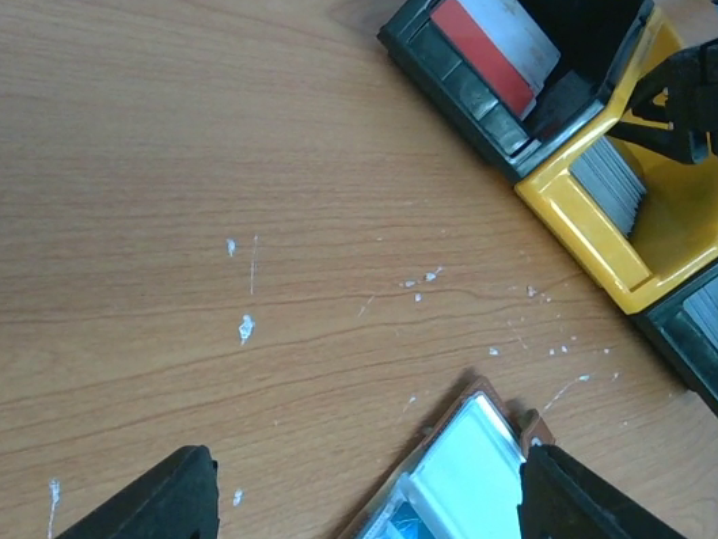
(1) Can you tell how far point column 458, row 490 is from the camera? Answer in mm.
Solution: About 257mm
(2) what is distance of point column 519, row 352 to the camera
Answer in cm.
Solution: About 32.4cm
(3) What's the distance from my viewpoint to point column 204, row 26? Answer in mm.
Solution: About 273mm
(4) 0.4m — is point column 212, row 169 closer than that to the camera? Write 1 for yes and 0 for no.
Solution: 1
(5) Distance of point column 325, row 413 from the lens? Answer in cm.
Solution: About 24.6cm
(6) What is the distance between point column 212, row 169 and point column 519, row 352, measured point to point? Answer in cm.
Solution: About 20.7cm
